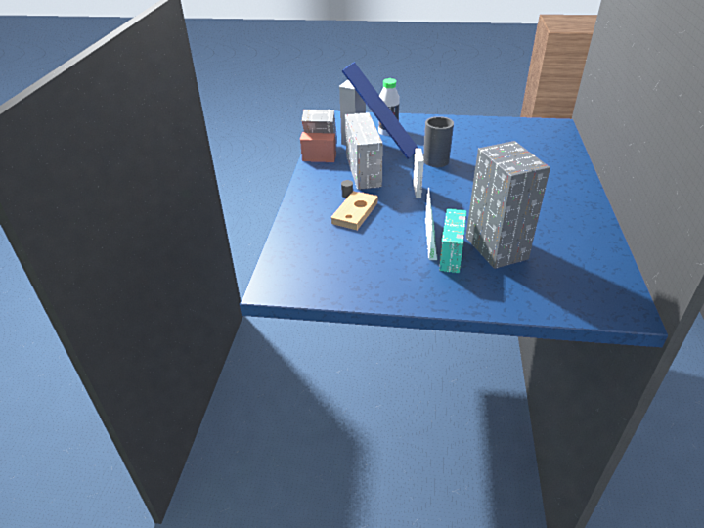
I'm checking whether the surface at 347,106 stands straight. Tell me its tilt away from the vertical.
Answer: 0°
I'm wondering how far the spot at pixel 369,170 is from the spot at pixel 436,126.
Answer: 8.7 inches
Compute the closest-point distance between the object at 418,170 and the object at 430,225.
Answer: 3.3 inches
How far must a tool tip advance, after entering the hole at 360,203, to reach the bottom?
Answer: 0.5 inches
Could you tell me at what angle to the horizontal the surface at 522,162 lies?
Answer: 0°
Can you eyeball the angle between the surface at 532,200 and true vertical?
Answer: 0°
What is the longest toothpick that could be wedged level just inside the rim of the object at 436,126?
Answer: 2.2 inches
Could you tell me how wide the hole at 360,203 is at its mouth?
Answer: 1.1 inches
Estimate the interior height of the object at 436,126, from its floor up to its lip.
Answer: 3.6 inches
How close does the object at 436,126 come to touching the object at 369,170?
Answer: 4.7 inches
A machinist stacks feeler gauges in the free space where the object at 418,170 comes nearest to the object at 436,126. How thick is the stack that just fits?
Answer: 3.5 inches
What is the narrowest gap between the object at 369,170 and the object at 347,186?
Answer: 0.7 inches
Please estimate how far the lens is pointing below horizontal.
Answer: 39°
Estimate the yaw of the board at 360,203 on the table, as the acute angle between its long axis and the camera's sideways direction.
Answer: 66°
